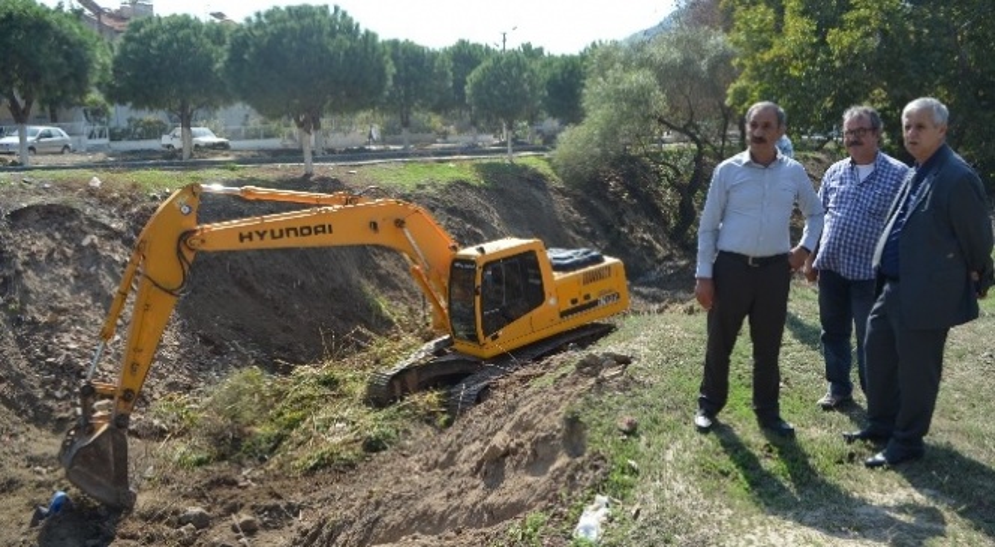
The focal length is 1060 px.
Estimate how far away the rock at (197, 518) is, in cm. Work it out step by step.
Edge pixels: (178, 518), (211, 517)
True size ≈ 27.1 cm
Apparent size = √((211 - 178)² + (518 - 517)²) = 33 px
Depth = focal length · true size / apparent size = 1060 · 27.1 / 33 = 870.5 cm
